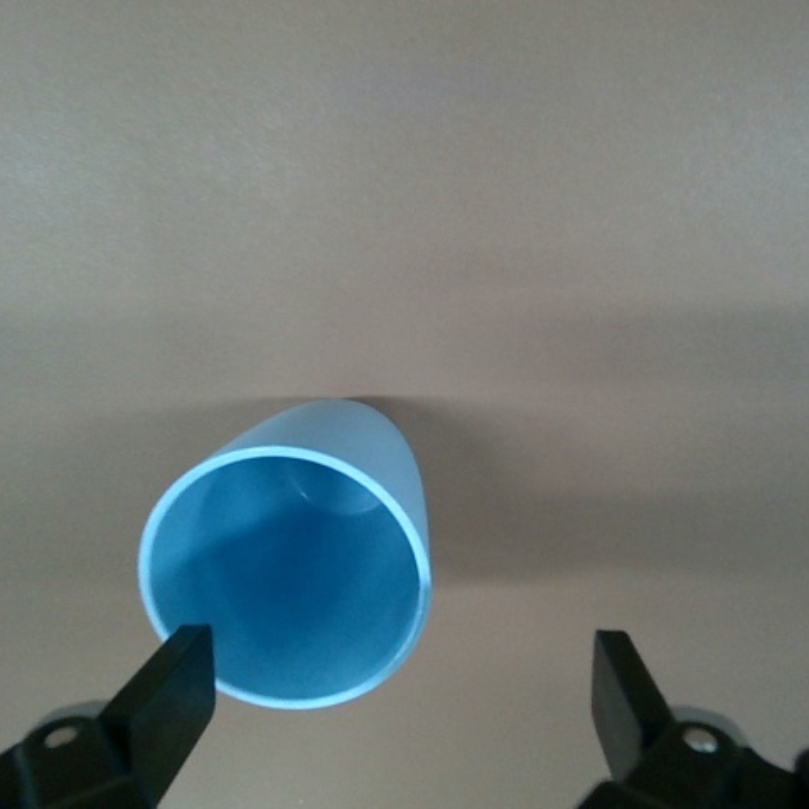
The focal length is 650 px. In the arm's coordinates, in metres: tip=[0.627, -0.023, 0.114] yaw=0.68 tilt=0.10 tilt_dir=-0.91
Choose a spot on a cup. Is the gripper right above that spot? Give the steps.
Cup: pixel (289, 543)
Where the gripper would land: (412, 618)
Gap right in the picture: about -0.052 m
Gap up in the picture: about -0.012 m (measured parallel to the ground, though from here the point appears above the landing spot)
Picture right, in the arm's axes = (cos(yaw), sin(yaw)) = (cos(0.68), sin(0.68)) = (0.778, 0.629)
Picture up, in the arm's axes = (-sin(yaw), cos(yaw)) = (-0.629, 0.778)
Move = gap right * picture right + gap up * picture up = -0.052 * (0.778, 0.629) + (-0.012) * (-0.629, 0.778) = (-0.033, -0.042) m
Goal = tip + move = (0.627, -0.023) + (-0.033, -0.042) = (0.594, -0.065) m
Length of the move = sqrt((-0.033)^2 + (-0.042)^2) = 0.053 m
Lined up (within 0.02 m)? 0.053 >= 0.02, so no
